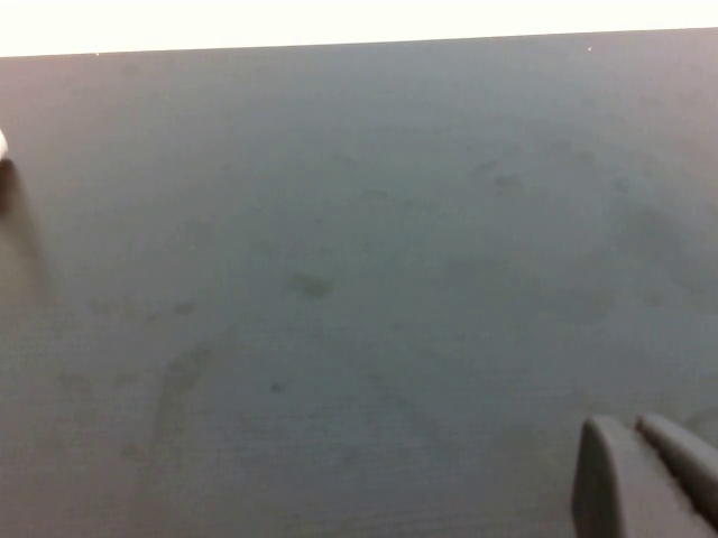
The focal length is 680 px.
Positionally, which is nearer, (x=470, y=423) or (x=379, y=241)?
(x=470, y=423)

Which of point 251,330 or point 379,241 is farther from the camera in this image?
point 379,241

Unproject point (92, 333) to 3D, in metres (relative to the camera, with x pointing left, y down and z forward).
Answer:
(0.129, 0.024, 0.336)

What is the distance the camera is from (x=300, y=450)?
289 mm

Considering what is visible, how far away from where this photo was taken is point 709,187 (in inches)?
16.92

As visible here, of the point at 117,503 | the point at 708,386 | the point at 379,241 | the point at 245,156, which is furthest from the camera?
the point at 245,156

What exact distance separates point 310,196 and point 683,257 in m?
0.218

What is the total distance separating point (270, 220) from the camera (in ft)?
1.323

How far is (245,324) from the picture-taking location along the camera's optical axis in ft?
1.118

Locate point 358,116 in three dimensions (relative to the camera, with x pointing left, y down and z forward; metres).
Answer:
(-0.001, -0.123, 0.499)

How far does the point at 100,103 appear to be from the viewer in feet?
1.674

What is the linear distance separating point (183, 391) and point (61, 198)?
0.178 metres

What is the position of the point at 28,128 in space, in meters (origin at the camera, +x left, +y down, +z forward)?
(0.231, -0.110, 0.483)

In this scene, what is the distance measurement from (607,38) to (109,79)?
1.394ft

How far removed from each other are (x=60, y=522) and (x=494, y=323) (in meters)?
0.212

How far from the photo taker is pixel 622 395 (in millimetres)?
312

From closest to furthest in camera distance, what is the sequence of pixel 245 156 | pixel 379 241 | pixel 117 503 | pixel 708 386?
pixel 117 503 < pixel 708 386 < pixel 379 241 < pixel 245 156

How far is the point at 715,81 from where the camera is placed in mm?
543

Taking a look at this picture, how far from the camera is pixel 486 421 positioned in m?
0.299

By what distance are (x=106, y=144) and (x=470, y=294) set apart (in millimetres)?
273

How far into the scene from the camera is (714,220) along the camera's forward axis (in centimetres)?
40.4

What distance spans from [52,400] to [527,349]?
22.1 centimetres

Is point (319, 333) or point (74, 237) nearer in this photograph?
point (319, 333)
